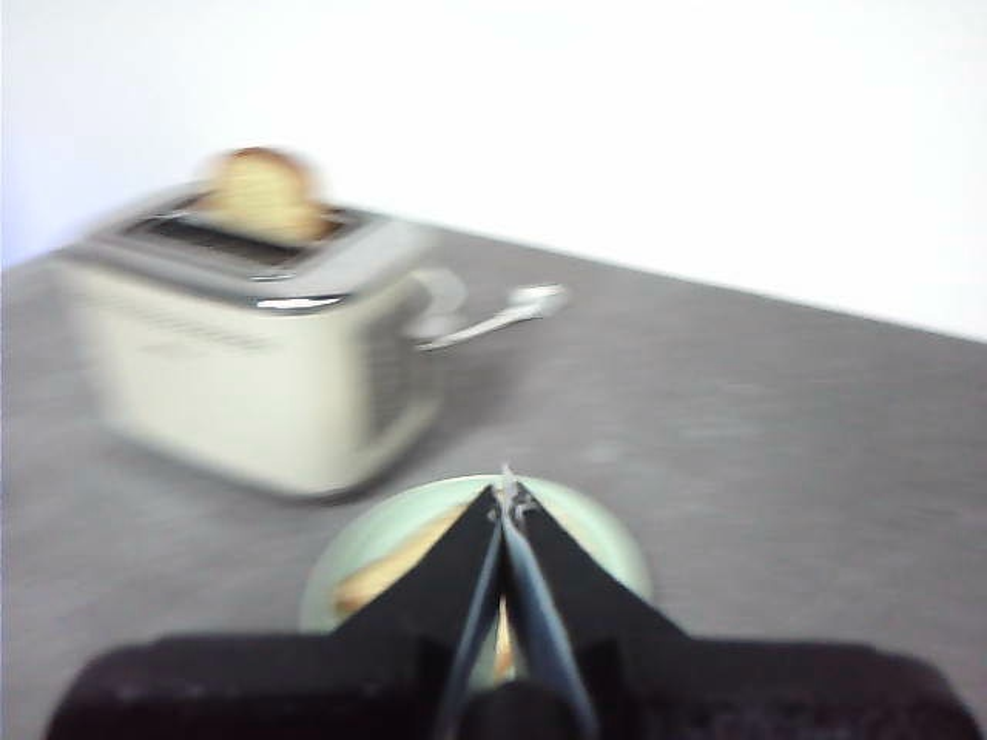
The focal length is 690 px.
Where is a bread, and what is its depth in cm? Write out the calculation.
Pixel: (258, 196)
Endpoints: (212, 179), (324, 208)
Apparent size = sqrt((324 - 212)^2 + (208 - 179)^2) = 116 px
True size ≈ 8.2 cm
Depth = focal length * true size / apparent size = 690 * 8.2 / 116 = 48.8 cm
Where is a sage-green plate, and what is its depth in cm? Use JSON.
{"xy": [395, 517], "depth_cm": 48.4}
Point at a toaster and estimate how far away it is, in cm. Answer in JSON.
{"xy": [272, 363], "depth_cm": 44.8}
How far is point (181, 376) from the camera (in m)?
0.500
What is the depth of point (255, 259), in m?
0.459
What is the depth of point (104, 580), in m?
0.465
